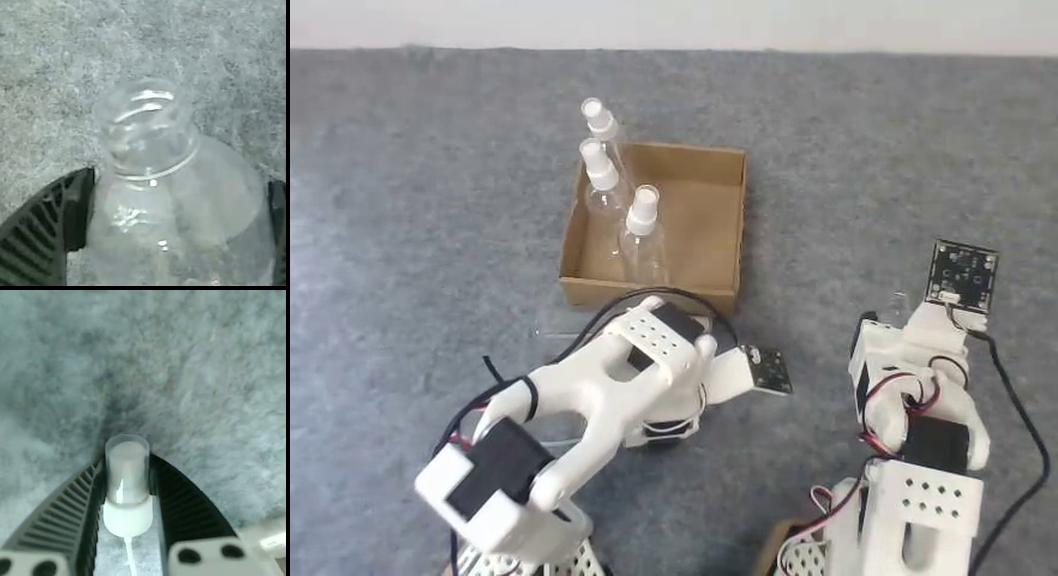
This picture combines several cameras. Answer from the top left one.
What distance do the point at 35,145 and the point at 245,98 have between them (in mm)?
90

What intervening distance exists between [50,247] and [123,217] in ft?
0.094

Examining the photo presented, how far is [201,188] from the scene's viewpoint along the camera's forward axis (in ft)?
0.439

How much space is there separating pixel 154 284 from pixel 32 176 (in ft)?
0.309

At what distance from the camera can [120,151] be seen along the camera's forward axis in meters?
0.139

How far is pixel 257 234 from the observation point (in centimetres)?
13.1

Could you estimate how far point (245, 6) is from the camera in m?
0.223

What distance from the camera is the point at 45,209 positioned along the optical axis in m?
0.120

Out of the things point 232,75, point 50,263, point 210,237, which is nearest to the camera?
point 50,263

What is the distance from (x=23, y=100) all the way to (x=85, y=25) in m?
0.043

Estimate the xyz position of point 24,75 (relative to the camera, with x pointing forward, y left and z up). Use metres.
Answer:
(0.228, 0.051, 0.030)

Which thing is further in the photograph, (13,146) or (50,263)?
(13,146)

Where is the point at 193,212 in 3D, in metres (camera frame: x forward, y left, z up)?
(0.133, -0.013, -0.018)

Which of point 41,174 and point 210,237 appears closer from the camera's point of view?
point 210,237

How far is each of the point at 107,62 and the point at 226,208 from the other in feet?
0.366

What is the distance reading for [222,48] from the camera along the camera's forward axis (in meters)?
0.219

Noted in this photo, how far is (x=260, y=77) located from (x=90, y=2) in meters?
0.083

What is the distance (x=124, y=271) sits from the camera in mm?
139

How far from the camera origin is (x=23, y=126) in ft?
0.728

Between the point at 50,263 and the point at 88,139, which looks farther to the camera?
the point at 88,139

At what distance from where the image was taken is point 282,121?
0.209 m

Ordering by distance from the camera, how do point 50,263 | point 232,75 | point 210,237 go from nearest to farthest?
1. point 50,263
2. point 210,237
3. point 232,75

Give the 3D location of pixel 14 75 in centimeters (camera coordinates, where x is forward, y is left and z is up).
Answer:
(22.8, 5.6, 3.0)
